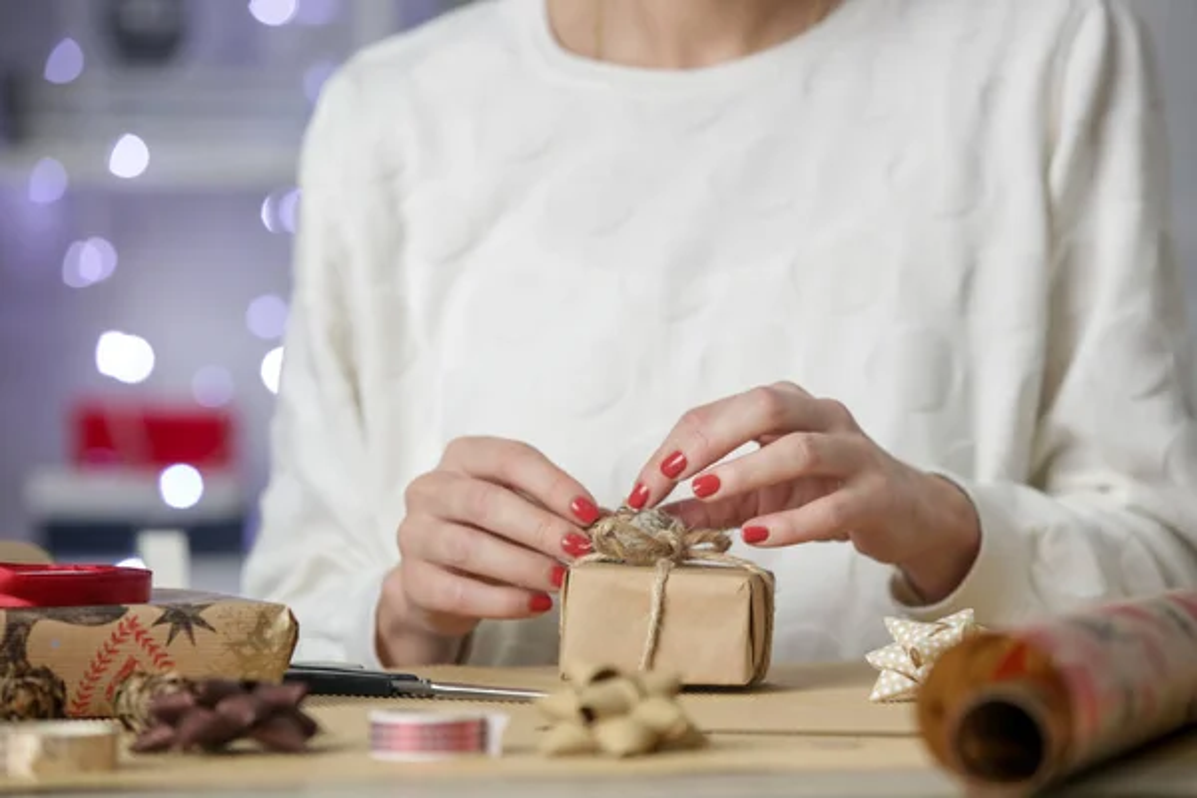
Need the small kraft gift box located at (667,603)'s length. In metres, please. Format: JSON
=> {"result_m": 0.11}
